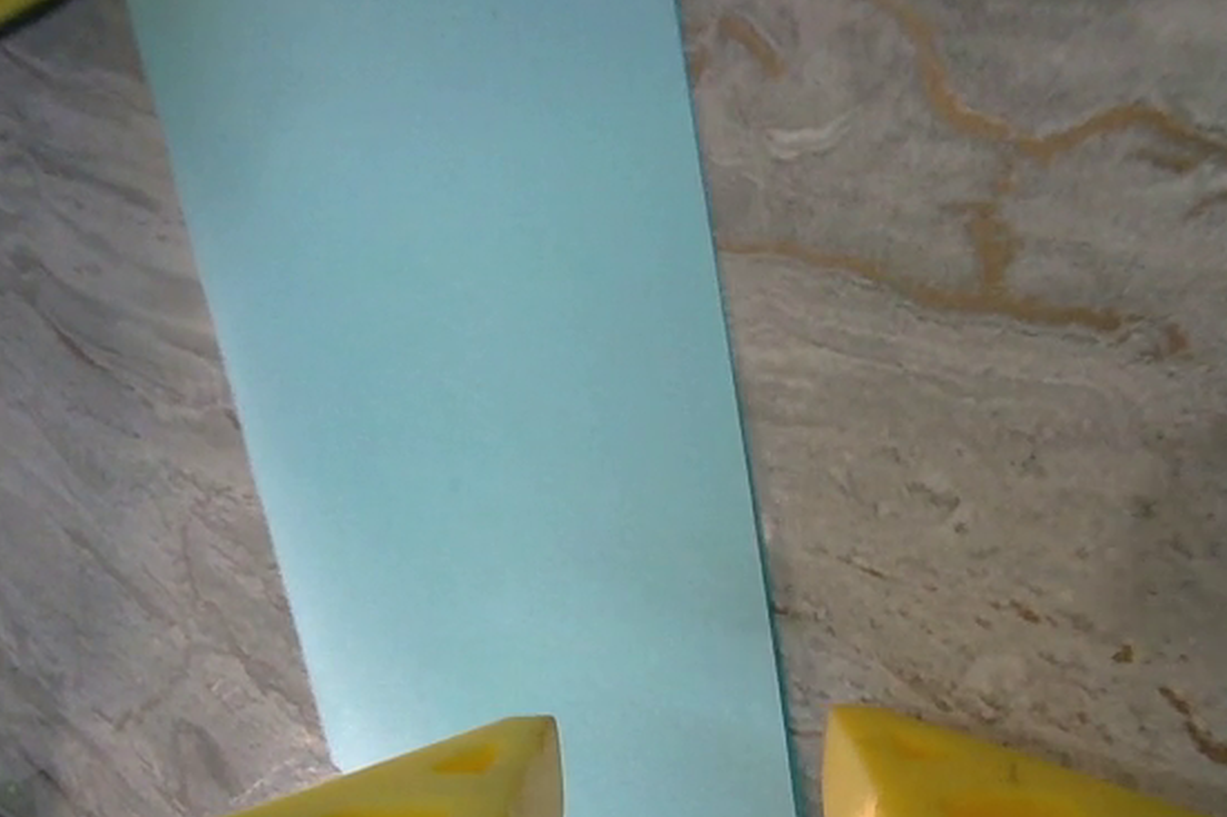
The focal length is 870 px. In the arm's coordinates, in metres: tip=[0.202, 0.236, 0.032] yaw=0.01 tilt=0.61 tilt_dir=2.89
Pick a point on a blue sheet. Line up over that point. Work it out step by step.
Blue sheet: pixel (421, 87)
Going straight down, the gripper lands at: (774, 673)
Error right in the picture ≈ -0.049 m
Error up in the picture ≈ 0.071 m
Picture right, in the arm's axes = (cos(yaw), sin(yaw)) = (cos(0.01), sin(0.01)) = (1.000, 0.010)
Picture up, in the arm's axes = (-sin(yaw), cos(yaw)) = (-0.010, 1.000)
Move = error right × picture right + error up × picture up = -0.049 × (1.000, 0.010) + 0.071 × (-0.010, 1.000) = (-0.050, 0.071) m
Target = tip + move = (0.202, 0.236) + (-0.050, 0.071) = (0.152, 0.307) m
Distance to move = √((-0.050)² + 0.071²) = 0.087 m
Lined up before moving (within 0.02 m)? 0.087 ≥ 0.02, so no
